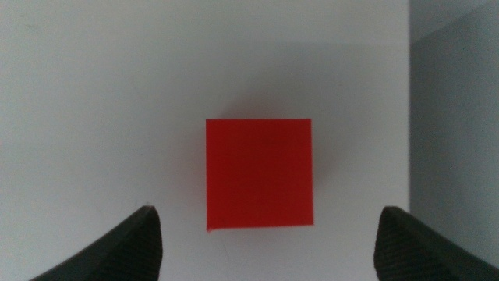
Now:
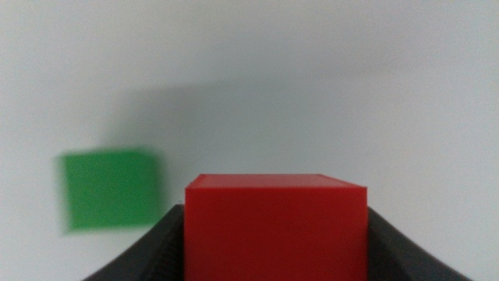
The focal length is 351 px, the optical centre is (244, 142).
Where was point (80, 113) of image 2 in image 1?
out of view
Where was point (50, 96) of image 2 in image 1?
out of view
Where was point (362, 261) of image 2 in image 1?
on the gripper
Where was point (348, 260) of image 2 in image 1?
on the gripper
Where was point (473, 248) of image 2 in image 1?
out of view
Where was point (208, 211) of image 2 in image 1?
moved
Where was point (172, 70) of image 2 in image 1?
out of view
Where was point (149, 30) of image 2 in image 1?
out of view
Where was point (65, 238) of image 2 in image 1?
out of view
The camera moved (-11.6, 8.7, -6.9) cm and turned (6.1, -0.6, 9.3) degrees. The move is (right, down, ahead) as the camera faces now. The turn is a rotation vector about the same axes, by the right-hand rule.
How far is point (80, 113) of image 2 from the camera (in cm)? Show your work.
Match in image 1: out of view, so can't triangulate
Estimated depth ≈ 25.4 cm
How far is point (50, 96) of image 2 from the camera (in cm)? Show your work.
Match in image 1: out of view, so can't triangulate
Estimated depth ≈ 25.5 cm
